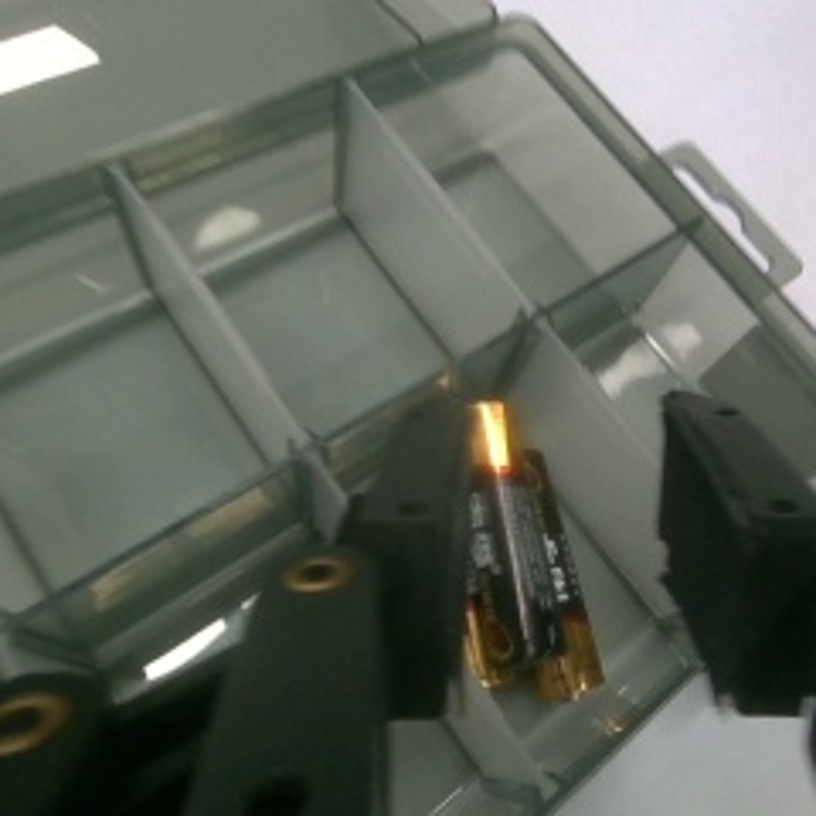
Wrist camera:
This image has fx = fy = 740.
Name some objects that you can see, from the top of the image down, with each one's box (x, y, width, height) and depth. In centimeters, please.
black and gold battery: [469, 401, 95, 269]; 13.1 cm
black and gold battery: [524, 449, 81, 251]; 13.6 cm
black and gold battery: [462, 541, 55, 146]; 13.7 cm

